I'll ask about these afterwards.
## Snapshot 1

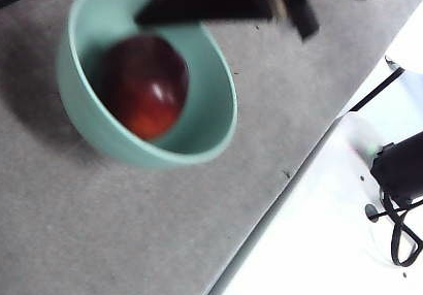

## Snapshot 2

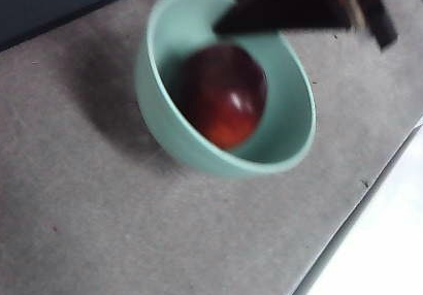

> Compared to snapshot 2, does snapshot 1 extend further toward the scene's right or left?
Right
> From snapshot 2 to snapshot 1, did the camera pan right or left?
Right
